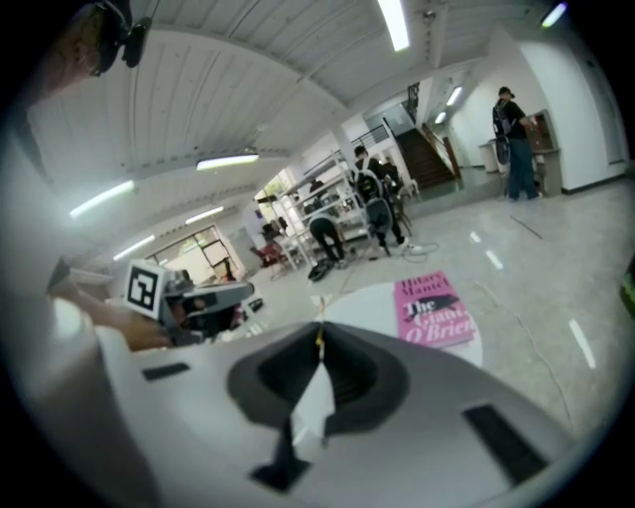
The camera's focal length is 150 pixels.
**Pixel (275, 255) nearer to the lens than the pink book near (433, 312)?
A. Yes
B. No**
B

